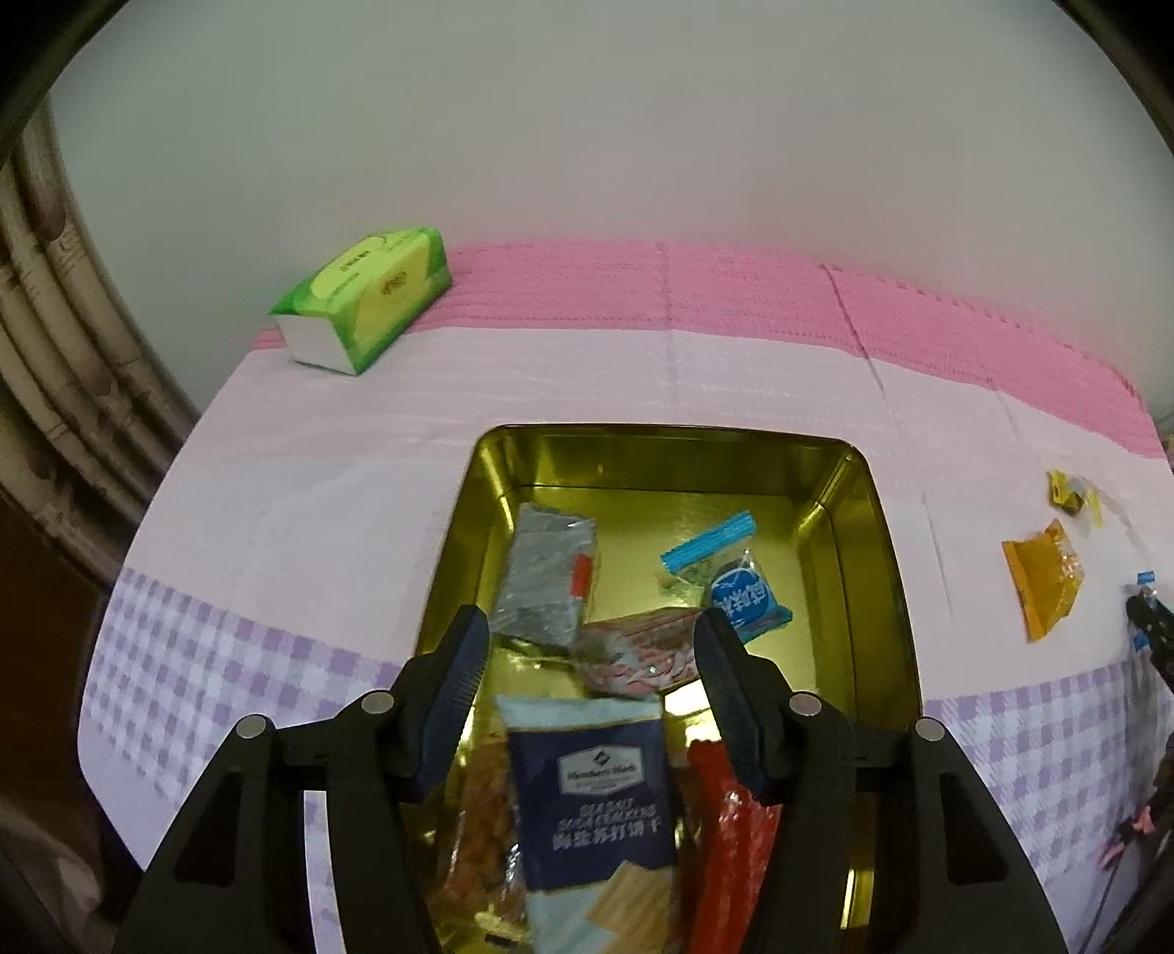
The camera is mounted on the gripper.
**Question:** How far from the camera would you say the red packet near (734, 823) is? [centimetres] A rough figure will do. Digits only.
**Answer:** 11

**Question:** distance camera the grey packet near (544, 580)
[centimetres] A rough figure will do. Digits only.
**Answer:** 18

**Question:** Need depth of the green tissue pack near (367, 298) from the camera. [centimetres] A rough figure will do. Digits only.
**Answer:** 28

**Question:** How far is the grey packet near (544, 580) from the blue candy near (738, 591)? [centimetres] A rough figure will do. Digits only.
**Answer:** 8

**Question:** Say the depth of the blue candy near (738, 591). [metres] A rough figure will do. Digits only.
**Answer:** 0.17

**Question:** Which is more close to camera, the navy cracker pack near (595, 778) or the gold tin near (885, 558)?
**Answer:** navy cracker pack

